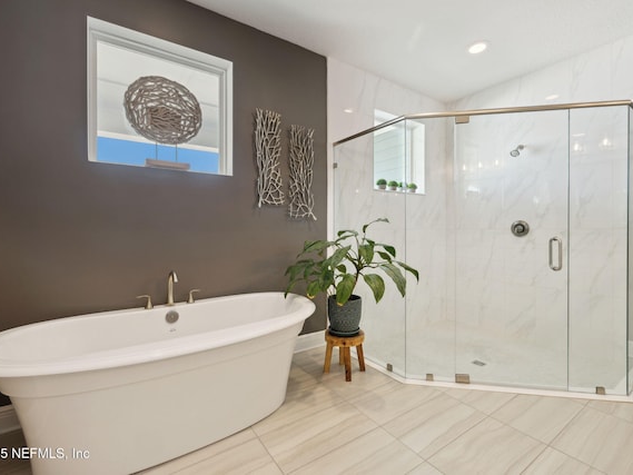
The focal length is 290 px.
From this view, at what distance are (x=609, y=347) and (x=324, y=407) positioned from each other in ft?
7.25

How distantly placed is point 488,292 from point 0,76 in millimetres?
3726

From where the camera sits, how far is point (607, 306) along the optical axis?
2.22m

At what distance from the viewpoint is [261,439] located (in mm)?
1508

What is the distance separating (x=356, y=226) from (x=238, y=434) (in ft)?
5.97

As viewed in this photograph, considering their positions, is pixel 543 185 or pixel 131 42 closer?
pixel 131 42

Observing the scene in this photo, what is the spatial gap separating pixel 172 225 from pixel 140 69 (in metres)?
1.13

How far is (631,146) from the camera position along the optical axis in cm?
207

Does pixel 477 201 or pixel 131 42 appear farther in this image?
pixel 477 201

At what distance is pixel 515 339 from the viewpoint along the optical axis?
2.63m

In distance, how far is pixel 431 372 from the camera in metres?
2.13

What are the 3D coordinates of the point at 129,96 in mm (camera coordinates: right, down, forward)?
(-1230, -932, 1969)

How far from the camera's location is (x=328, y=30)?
238 cm

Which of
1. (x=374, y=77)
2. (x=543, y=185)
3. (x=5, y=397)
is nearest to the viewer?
(x=5, y=397)

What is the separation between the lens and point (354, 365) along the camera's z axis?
92.2 inches

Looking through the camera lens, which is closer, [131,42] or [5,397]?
[5,397]

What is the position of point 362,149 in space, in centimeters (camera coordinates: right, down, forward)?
(43, -82, 273)

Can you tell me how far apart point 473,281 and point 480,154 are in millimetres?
1190

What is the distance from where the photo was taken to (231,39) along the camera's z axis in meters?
2.28

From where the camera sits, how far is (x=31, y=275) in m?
1.66

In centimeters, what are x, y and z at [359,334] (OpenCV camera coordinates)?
(32, 70, 213)

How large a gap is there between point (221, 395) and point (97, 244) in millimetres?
1194

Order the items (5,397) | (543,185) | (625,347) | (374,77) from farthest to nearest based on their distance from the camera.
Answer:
(374,77) > (543,185) > (625,347) > (5,397)
